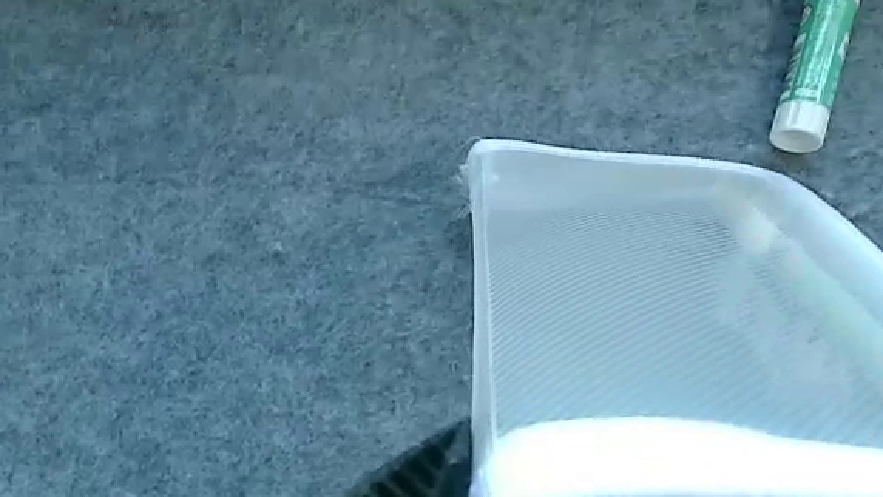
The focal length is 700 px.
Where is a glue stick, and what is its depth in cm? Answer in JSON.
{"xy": [800, 121], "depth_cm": 26.8}
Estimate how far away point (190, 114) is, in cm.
33.1
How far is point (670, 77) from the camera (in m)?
0.294
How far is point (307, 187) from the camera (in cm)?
31.4
